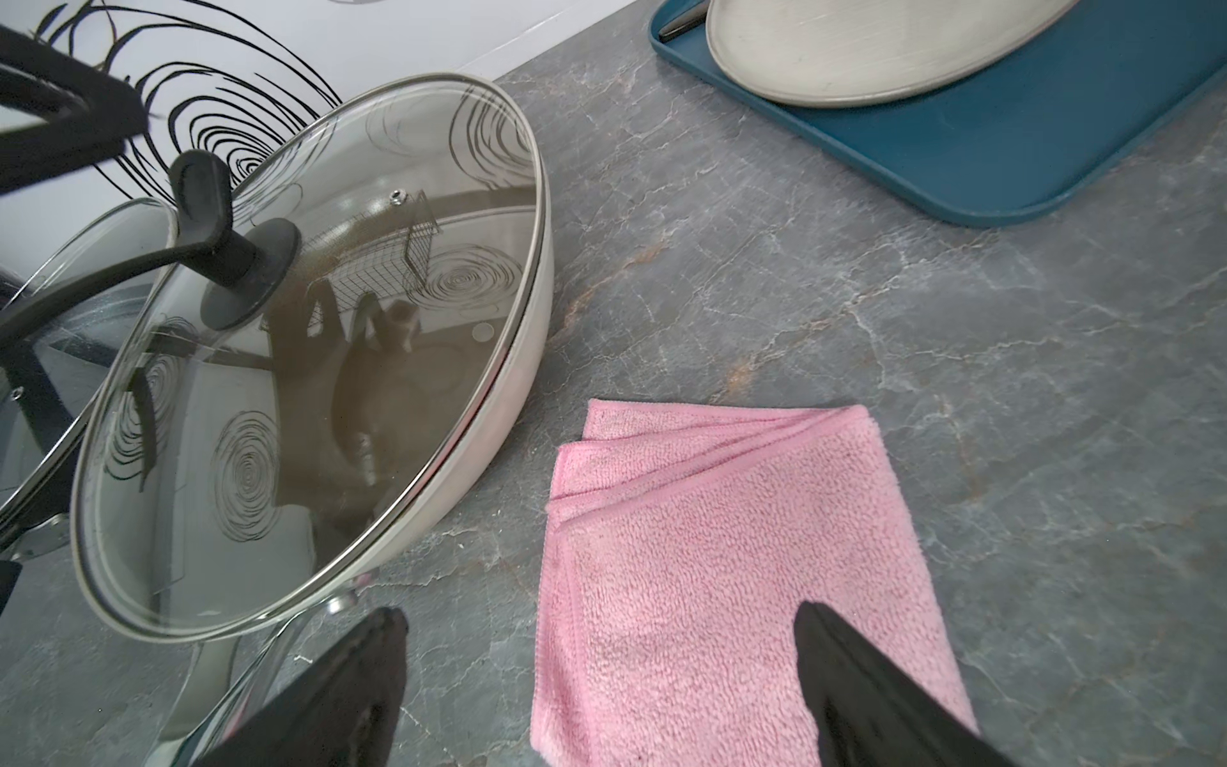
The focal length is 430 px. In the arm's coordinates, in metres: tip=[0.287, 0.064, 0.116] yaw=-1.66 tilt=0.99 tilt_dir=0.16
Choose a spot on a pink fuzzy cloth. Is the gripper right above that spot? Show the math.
Pink fuzzy cloth: pixel (698, 564)
Going straight down, the gripper lands at: (686, 628)
Offset right in the image ~ 0.006 m
Offset up in the image ~ 0.024 m
Image right, in the arm's axes = (cos(yaw), sin(yaw)) = (cos(-1.66), sin(-1.66)) = (-0.089, -0.996)
Image up, in the arm's axes = (-sin(yaw), cos(yaw)) = (0.996, -0.089)
Move = offset right * image right + offset up * image up = 0.006 * (-0.089, -0.996) + 0.024 * (0.996, -0.089) = (0.023, -0.008) m
Goal = tip + move = (0.287, 0.064) + (0.023, -0.008) = (0.310, 0.056) m
Distance to move = sqrt(0.023**2 + (-0.008)**2) = 0.024 m
Lined up (within 0.02 m)? 0.024 >= 0.02, so no
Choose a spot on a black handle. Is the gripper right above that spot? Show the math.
Black handle: pixel (206, 206)
Going straight down, the gripper lands at: (686, 628)
Offset right in the image ~ -0.180 m
Offset up in the image ~ 0.155 m
Image right, in the arm's axes = (cos(yaw), sin(yaw)) = (cos(-1.66), sin(-1.66)) = (-0.089, -0.996)
Image up, in the arm's axes = (-sin(yaw), cos(yaw)) = (0.996, -0.089)
Move = offset right * image right + offset up * image up = -0.180 * (-0.089, -0.996) + 0.155 * (0.996, -0.089) = (0.170, 0.165) m
Goal = tip + move = (0.287, 0.064) + (0.170, 0.165) = (0.457, 0.229) m
Distance to move = sqrt(0.170**2 + 0.165**2) = 0.237 m
Lined up (within 0.02 m)? 0.237 >= 0.02, so no
